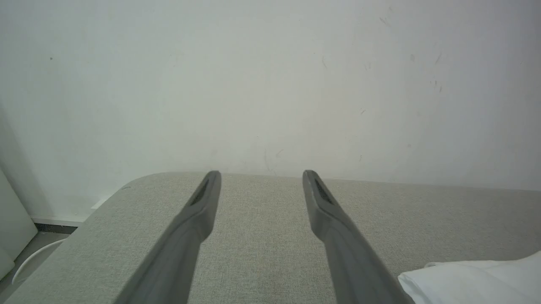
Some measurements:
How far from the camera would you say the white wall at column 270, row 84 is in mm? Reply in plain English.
It's about 493 mm away.
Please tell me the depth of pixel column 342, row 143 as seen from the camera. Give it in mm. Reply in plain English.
It's roughly 561 mm from the lens.
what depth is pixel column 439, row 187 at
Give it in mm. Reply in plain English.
The depth is 422 mm.
